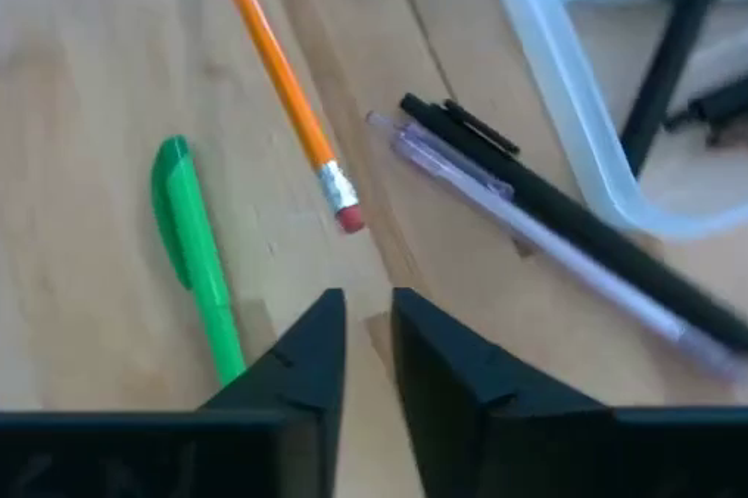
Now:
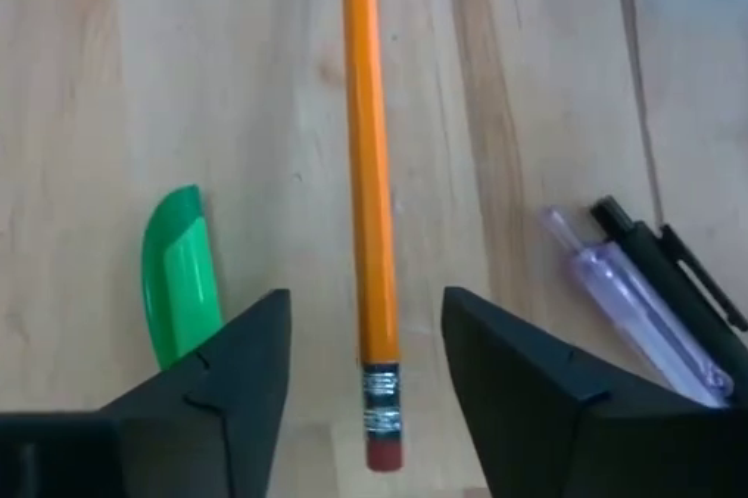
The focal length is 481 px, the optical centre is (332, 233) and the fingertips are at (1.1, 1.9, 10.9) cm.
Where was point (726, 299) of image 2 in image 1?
[500, 137]
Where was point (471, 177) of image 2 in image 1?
[320, 110]
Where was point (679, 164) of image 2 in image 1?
[456, 61]
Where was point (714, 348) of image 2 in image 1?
[498, 170]
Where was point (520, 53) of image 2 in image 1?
[335, 24]
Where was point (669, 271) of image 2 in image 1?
[458, 130]
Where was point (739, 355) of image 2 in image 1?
[517, 171]
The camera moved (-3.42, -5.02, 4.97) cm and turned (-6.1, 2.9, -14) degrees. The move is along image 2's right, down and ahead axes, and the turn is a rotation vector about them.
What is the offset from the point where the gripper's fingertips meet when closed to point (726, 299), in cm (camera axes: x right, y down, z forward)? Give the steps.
Same point in image 1: (500, 137)
Lens distortion: small
With the camera's turn undone = (500, 137) rotated by (6.1, -2.9, 14) degrees = (501, 126)
Parallax in x = 501 - 726 = -225 px
Pixels from centre = 501 - 332 = 169 px
Depth = (focal length × move right - pixels from centre × move ahead) / parallax = (481 × (-3.42) - 169 × 4.97) / (-225) = (-1645.02 - 839.93) / (-225) = -2484.95 / (-225) = 11.0 cm
Right of the camera = (x - centre x) × depth / focal length = (726 - 332) × 11.0 / 481 = 9.0 cm
Down from the camera = (y - centre y) × depth / focal length = (299 - 233) × 11.0 / 481 = 1.5 cm
From the fingertips = (right, down, depth) - fingertips = (9.0, 1.5, 11.0) - (1.1, 1.9, 10.9) = (7.9, -0.4, 0.1) cm
Would closing now pinch that exact spot? no
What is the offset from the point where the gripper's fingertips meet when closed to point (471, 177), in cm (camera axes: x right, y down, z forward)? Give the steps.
Same point in image 1: (320, 110)
Lens distortion: small
With the camera's turn undone = (320, 110) rotated by (6.1, -2.9, 14) degrees = (333, 52)
Parallax in x = 333 - 471 = -138 px
Pixels from centre = 333 - 332 = 1 px
Depth = (focal length × move right - pixels from centre × move ahead) / parallax = (481 × (-3.42) - 1 × 4.97) / (-138) = (-1645.02 - 4.97) / (-138) = -1649.99 / (-138) = 12.0 cm
Right of the camera = (x - centre x) × depth / focal length = (471 - 332) × 12.0 / 481 = 3.5 cm
Down from the camera = (y - centre y) × depth / focal length = (177 - 233) × 12.0 / 481 = -1.4 cm
From the fingertips = (right, down, depth) - fingertips = (3.5, -1.4, 12.0) - (1.1, 1.9, 10.9) = (2.4, -3.3, 1.1) cm
Would closing now pinch that exact spot? no
